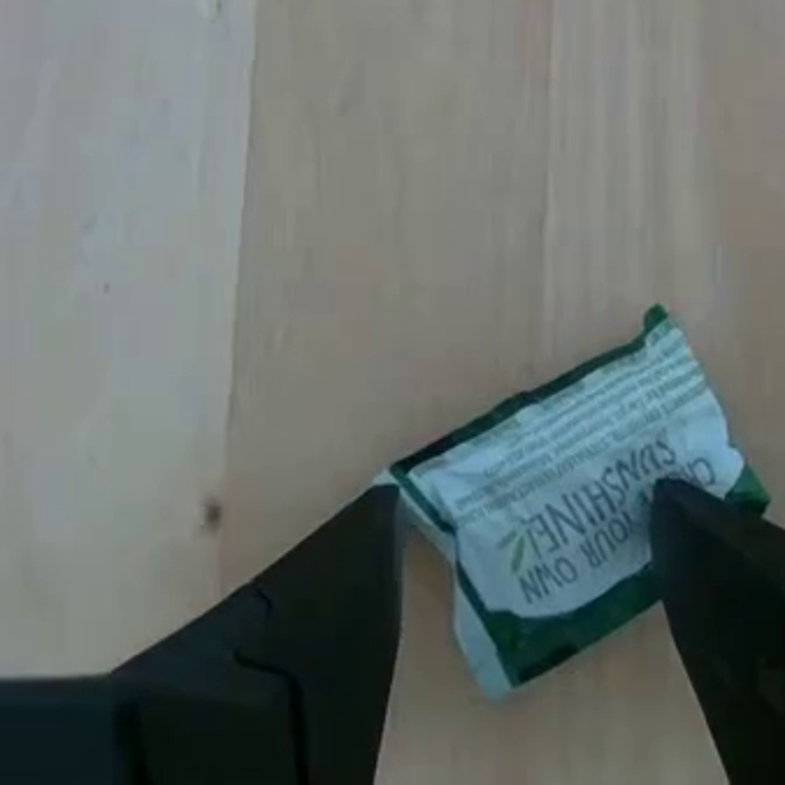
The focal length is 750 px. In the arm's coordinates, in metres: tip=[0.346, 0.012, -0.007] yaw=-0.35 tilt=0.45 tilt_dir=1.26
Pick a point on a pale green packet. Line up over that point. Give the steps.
Pale green packet: pixel (526, 491)
Spot straight below the gripper: (521, 506)
Error right in the picture ~ 0.002 m
Error up in the picture ~ 0.002 m
Picture right, in the arm's axes = (cos(yaw), sin(yaw)) = (cos(-0.35), sin(-0.35)) = (0.939, -0.343)
Picture up, in the arm's axes = (-sin(yaw), cos(yaw)) = (0.343, 0.939)
Move = error right * picture right + error up * picture up = 0.002 * (0.939, -0.343) + 0.002 * (0.343, 0.939) = (0.003, 0.001) m
Target = tip + move = (0.346, 0.012) + (0.003, 0.001) = (0.349, 0.013) m
Distance to move = sqrt(0.003**2 + 0.001**2) = 0.003 m
Already lined up (within 0.02 m)? 0.003 < 0.02, so yes
